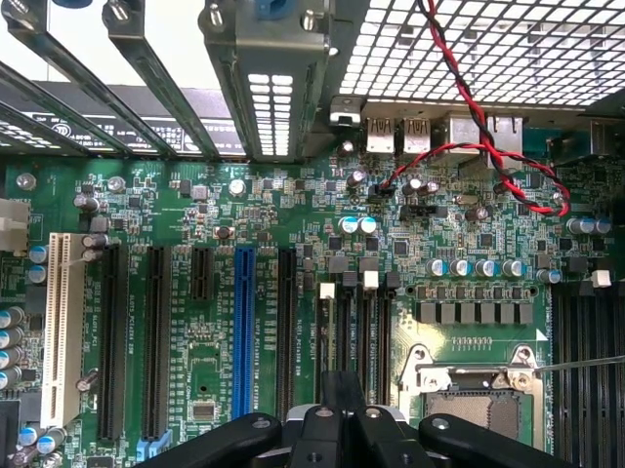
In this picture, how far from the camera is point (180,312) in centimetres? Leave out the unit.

18.8

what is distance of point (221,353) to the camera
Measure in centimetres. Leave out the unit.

18.9

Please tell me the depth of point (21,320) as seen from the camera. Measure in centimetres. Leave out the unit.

18.1

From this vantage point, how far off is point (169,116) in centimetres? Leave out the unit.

19.1

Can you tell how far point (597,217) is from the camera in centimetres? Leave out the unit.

20.7

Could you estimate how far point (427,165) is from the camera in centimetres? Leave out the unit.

20.0

